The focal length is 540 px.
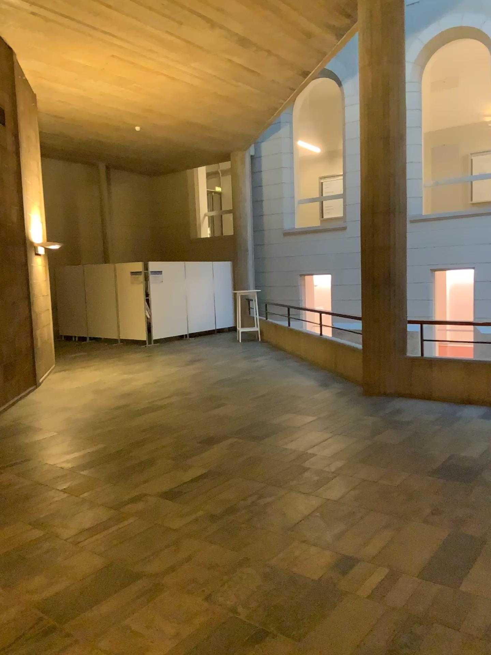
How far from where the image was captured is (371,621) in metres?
2.39

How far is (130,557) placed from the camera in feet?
9.78

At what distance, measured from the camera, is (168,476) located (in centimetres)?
416

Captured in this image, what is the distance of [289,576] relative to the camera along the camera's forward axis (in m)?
2.76

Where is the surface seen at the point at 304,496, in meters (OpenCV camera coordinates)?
(0.41, 1.21, 3.73)

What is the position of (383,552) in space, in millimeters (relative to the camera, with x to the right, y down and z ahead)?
(756, 1261, 2951)

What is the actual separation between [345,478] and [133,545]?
1.66 m

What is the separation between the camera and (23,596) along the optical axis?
104 inches

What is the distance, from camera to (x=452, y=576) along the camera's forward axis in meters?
2.71

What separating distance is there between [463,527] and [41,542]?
2486 mm

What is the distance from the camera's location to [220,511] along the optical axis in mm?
3527

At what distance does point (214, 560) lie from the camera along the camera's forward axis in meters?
2.93

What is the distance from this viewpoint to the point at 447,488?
3.77 meters

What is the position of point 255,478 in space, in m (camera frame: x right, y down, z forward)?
(0.08, 1.19, 4.08)
